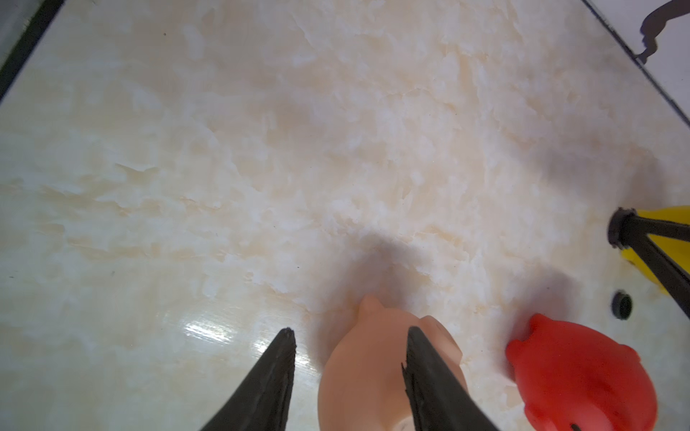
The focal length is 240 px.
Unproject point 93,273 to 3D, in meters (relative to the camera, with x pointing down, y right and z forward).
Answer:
(0.046, -0.188, 0.178)

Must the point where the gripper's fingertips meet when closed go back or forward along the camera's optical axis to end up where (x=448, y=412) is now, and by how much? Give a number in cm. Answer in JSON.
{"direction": "back", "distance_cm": 3.7}

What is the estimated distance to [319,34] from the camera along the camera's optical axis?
0.730 feet

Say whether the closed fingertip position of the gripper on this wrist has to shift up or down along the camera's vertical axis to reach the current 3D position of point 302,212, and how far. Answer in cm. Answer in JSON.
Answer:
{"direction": "up", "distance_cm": 4.5}

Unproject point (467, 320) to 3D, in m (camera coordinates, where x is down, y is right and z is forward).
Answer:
(0.123, 0.140, 0.279)

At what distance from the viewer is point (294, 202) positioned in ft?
0.720

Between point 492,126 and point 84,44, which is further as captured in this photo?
point 492,126

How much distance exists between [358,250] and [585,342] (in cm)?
25.2

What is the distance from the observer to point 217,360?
20.4 centimetres

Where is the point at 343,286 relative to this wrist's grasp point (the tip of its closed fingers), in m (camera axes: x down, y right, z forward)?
(0.022, -0.004, 0.139)

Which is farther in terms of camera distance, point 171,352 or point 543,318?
point 543,318

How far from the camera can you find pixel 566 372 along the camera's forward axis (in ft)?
0.785

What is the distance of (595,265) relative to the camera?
0.343 metres

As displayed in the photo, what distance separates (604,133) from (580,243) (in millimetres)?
153

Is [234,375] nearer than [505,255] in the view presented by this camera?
Yes

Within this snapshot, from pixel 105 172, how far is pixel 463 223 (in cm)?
32.8

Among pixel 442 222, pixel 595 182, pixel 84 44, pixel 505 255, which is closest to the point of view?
pixel 84 44

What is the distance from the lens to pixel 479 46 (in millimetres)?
276

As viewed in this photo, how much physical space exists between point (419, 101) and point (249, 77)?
0.547 feet

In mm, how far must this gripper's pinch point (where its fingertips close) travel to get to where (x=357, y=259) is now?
143

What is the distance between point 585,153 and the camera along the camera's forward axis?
332 millimetres

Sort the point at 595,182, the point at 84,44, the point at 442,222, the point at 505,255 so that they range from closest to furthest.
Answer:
the point at 84,44 → the point at 442,222 → the point at 505,255 → the point at 595,182

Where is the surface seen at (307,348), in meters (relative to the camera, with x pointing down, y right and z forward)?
(0.124, -0.037, 0.225)

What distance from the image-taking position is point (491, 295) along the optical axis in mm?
289

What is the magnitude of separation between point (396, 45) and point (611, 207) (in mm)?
385

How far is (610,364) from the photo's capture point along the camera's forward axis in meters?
0.231

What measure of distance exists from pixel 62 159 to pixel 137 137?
0.048 meters
